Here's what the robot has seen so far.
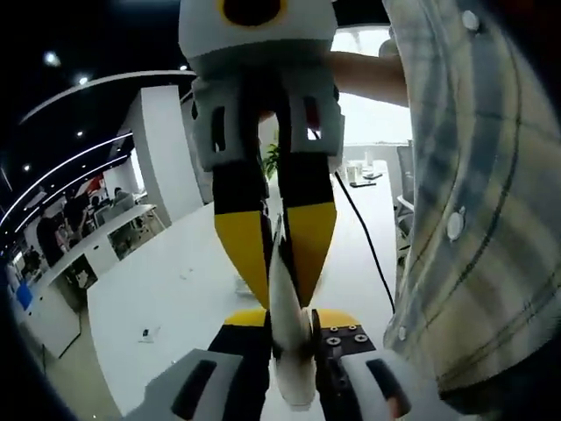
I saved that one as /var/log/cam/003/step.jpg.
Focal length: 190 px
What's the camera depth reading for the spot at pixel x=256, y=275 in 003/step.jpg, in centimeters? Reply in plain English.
Around 7.8 cm.

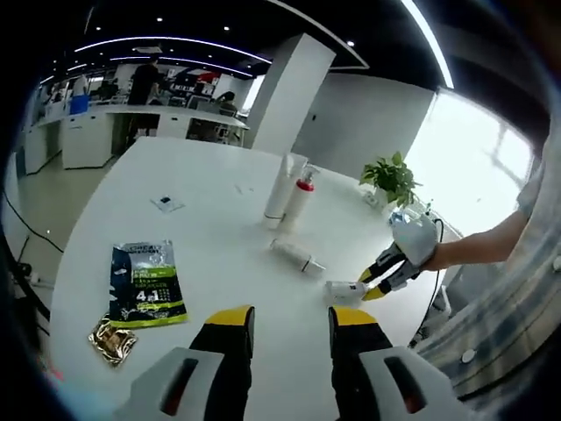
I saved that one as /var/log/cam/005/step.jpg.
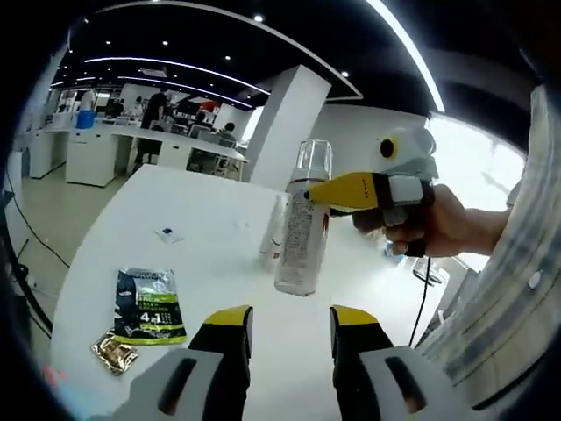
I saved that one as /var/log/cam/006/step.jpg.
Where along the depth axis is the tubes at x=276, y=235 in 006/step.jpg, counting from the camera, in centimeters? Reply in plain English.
The depth is 41.3 cm.

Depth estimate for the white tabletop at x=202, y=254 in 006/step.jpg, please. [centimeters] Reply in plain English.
38.8 cm.

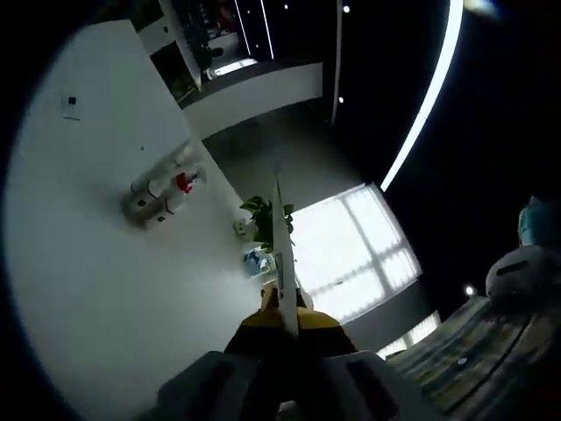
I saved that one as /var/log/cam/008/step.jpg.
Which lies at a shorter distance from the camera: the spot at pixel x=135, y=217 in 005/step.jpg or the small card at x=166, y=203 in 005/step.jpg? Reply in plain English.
The spot at pixel x=135, y=217 in 005/step.jpg is nearer the lens.

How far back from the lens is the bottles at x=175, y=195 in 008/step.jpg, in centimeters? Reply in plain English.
Depth: 29.6 cm.

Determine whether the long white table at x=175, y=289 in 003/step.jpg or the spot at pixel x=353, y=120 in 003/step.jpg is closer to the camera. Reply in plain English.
The long white table at x=175, y=289 in 003/step.jpg.

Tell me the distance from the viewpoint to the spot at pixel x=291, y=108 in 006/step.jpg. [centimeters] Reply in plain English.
Roughly 241.7 cm from the viewpoint.

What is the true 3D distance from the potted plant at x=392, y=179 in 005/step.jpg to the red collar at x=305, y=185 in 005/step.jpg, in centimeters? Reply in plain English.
79.9 cm or so.

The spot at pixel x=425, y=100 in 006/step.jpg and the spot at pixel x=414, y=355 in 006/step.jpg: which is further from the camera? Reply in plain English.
The spot at pixel x=425, y=100 in 006/step.jpg is farther.

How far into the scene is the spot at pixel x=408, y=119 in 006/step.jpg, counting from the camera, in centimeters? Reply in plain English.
Approximately 208.6 cm.

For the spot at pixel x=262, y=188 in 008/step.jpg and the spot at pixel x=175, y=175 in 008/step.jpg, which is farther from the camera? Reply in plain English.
I think the spot at pixel x=262, y=188 in 008/step.jpg.

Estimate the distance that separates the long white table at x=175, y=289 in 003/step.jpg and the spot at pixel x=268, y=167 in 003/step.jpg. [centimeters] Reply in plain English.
Roughly 92.8 cm.

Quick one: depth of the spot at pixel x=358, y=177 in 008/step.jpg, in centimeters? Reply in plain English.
About 278.6 cm.

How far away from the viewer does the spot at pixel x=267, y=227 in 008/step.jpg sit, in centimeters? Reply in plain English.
108.3 cm or so.

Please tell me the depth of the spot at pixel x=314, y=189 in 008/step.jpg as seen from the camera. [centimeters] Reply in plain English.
The spot at pixel x=314, y=189 in 008/step.jpg sits about 275.6 cm away.

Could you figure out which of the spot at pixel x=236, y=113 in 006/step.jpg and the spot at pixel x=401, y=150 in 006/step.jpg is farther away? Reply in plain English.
My answer is the spot at pixel x=236, y=113 in 006/step.jpg.

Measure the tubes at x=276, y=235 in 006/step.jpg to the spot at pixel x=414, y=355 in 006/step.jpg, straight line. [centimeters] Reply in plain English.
It comes to 37.8 cm.

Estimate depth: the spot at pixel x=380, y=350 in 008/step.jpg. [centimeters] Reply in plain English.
About 195.5 cm.

